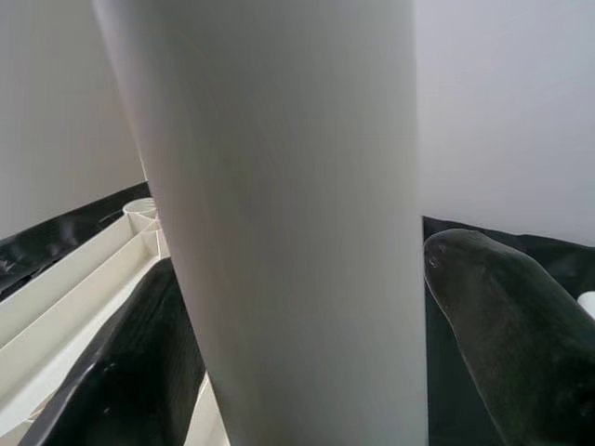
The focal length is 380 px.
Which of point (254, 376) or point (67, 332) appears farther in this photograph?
point (67, 332)

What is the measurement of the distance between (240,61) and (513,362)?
0.211 feet

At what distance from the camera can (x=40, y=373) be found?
0.285 metres

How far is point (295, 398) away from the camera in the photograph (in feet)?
0.197

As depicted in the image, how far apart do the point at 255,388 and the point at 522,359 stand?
0.145ft

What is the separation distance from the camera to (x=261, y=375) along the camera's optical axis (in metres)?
0.060

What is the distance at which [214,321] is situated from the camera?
6.1 centimetres

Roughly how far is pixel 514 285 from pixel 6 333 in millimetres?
372

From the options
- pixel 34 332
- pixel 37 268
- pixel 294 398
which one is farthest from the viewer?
pixel 37 268

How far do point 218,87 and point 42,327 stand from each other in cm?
35.9

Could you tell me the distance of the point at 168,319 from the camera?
0.216 ft

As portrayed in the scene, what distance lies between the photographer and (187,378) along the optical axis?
69mm

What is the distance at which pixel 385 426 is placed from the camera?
0.205 ft

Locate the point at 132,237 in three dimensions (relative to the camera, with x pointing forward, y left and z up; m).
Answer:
(0.505, 0.222, -0.025)

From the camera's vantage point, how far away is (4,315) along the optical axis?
0.323 metres

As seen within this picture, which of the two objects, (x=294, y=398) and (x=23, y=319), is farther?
(x=23, y=319)

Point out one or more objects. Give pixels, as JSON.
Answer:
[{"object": "leg", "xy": [287, 213]}]

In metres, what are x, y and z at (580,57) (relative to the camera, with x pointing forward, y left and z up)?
(0.401, -0.302, 0.173)
